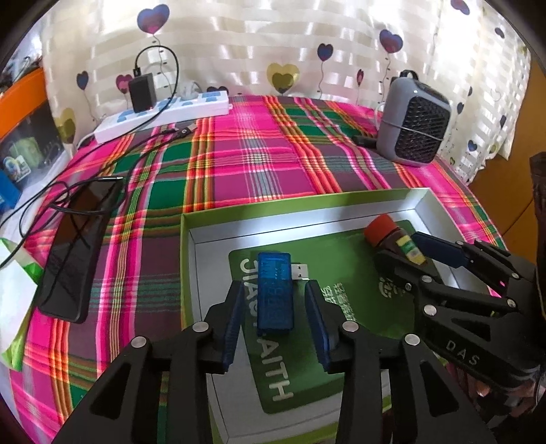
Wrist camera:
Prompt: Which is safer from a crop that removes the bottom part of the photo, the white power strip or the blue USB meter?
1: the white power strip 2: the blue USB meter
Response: 1

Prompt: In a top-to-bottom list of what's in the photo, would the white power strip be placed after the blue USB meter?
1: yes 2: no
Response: 2

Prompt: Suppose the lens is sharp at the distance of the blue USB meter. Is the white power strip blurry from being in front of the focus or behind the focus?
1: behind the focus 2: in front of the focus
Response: 1

